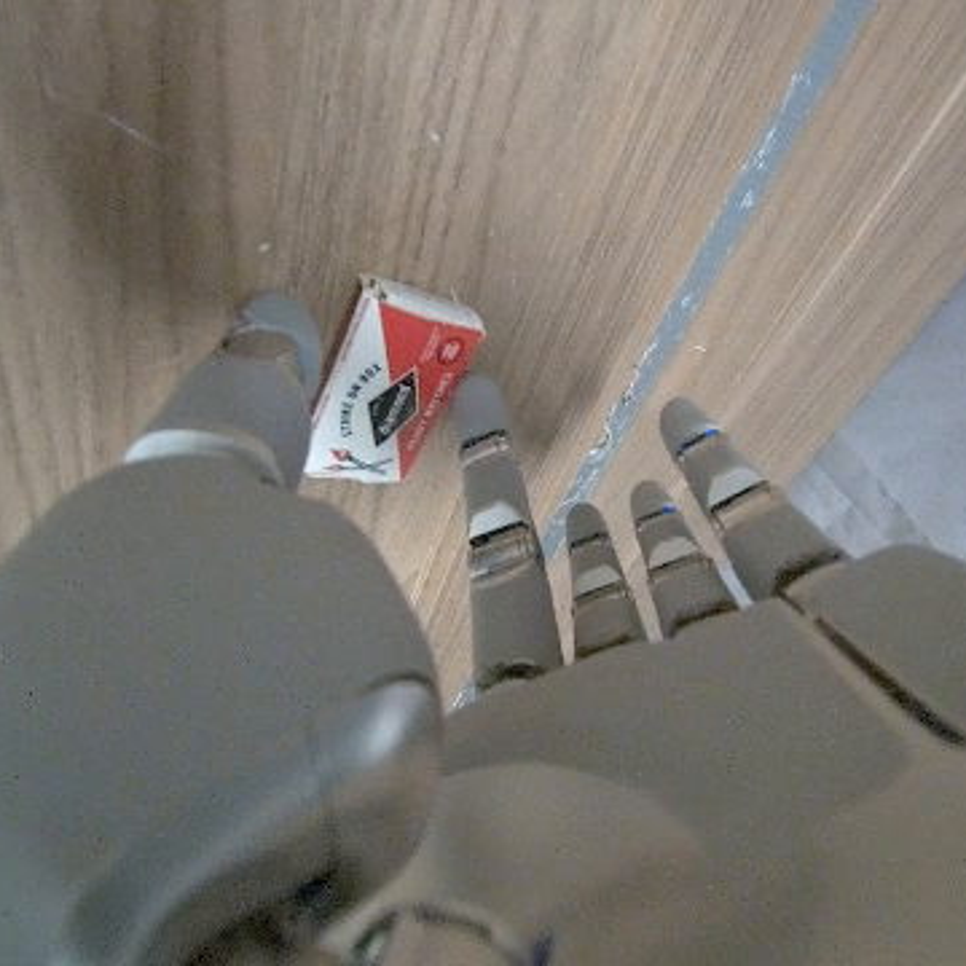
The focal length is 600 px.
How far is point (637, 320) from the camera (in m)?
0.223
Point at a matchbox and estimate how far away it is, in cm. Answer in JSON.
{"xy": [393, 382], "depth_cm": 15.9}
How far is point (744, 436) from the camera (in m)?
0.357
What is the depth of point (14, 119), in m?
0.096
